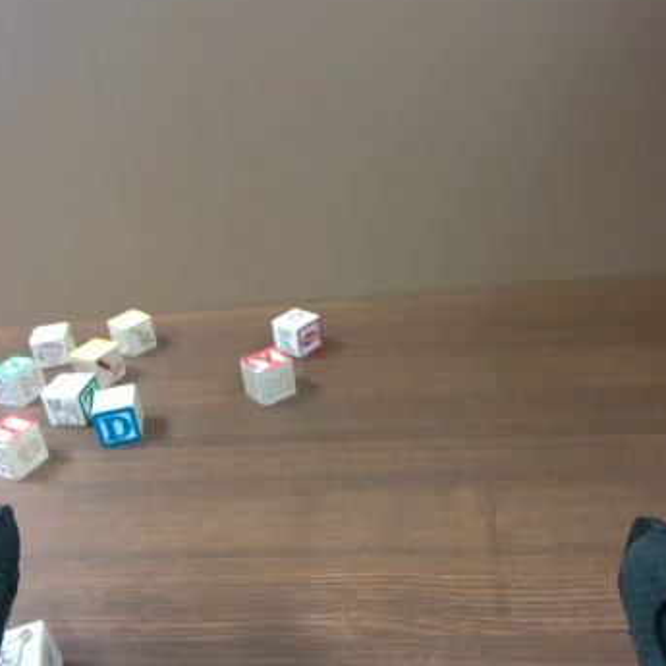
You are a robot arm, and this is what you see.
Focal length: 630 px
| the blue-marked cube at 118,406 side-to-side offset relative to the gripper | left by 5.6 inches |
| approach-axis distance from fingertips to the pale block at 10,443 | 10.6 inches |
| side shift to align with the pale block at 10,443 | left by 8.2 inches |
| the blue-marked cube at 118,406 forward separation from the jaw tips along the gripper's pointing direction | 11.7 inches |
